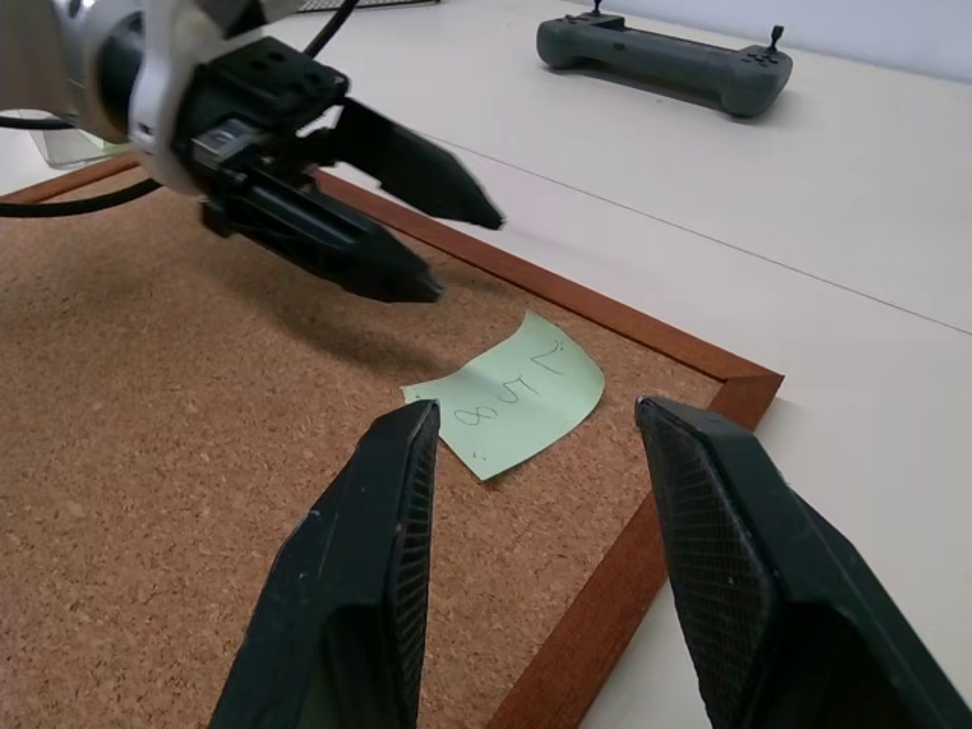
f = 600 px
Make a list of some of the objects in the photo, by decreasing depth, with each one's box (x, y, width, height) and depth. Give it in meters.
1. gray handheld controller: [536, 12, 257, 105]; 0.436 m
2. green sticky note: [402, 313, 202, 167]; 0.227 m
3. cork board: [0, 179, 779, 550]; 0.226 m

